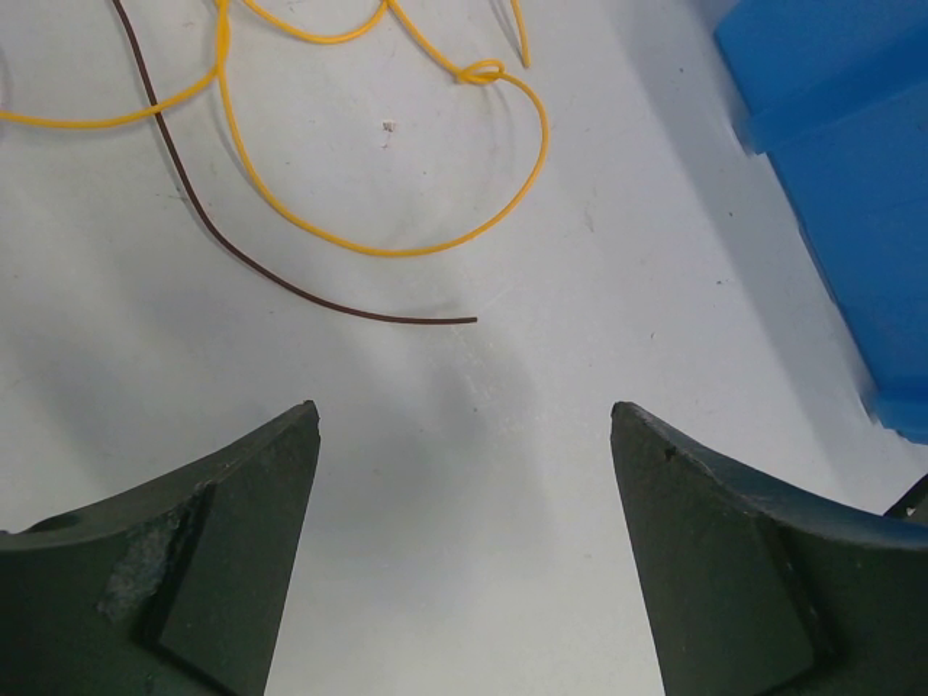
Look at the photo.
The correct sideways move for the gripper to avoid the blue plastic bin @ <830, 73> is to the left.
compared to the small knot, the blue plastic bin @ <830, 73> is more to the right in this shot.
